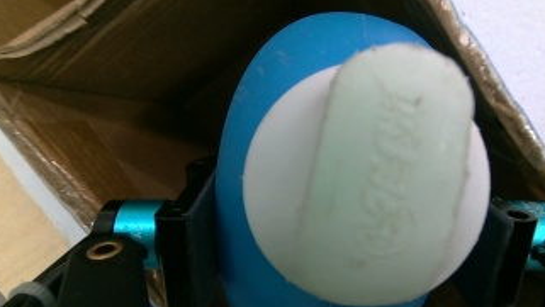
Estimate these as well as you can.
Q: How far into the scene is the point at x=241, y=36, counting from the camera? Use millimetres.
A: 203 mm
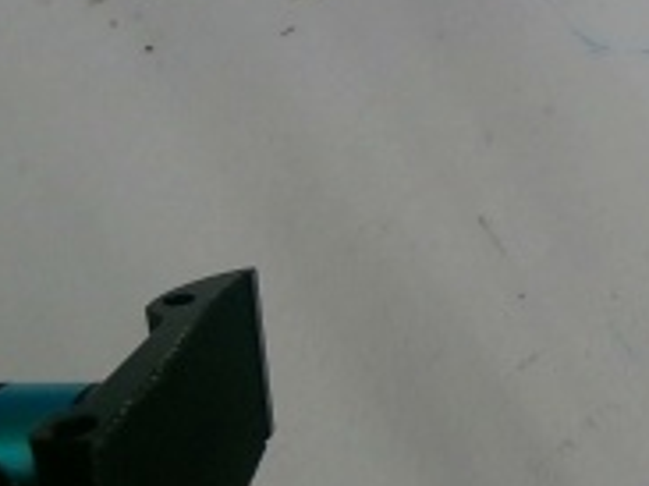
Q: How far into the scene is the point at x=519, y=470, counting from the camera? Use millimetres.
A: 223 mm
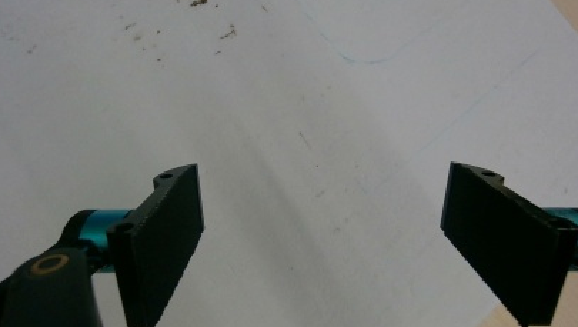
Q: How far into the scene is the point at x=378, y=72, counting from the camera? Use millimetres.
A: 246 mm
